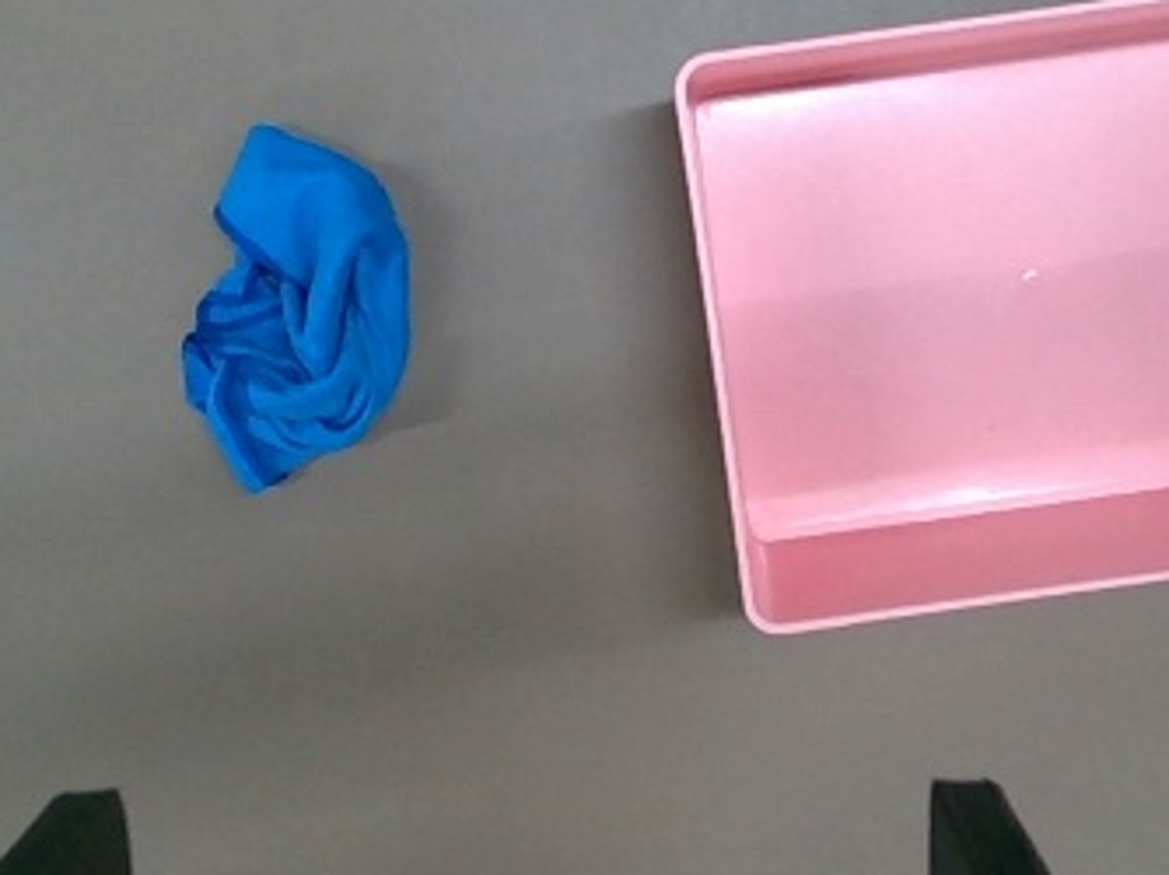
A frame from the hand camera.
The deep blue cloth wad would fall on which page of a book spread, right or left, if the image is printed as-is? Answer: left
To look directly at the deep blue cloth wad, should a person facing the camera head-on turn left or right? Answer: right
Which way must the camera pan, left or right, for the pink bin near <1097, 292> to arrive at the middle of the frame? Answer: right
